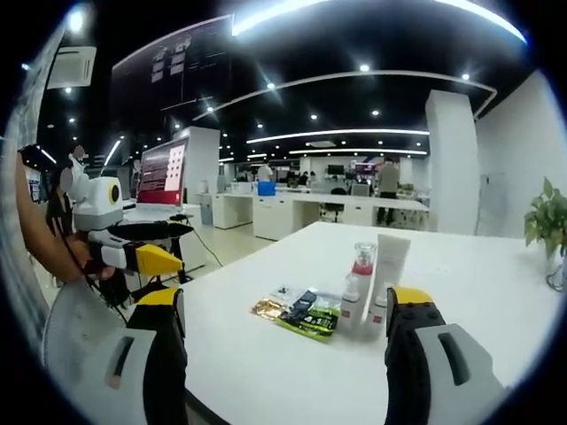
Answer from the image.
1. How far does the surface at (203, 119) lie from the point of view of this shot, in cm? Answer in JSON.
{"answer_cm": 442.9}
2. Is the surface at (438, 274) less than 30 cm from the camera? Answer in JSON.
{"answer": false}
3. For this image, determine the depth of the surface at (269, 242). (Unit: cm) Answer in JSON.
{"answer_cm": 296.0}
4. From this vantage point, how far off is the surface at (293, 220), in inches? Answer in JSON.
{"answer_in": 113.6}
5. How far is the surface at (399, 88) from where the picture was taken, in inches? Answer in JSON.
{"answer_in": 95.7}
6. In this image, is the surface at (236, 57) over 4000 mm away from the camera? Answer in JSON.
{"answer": false}
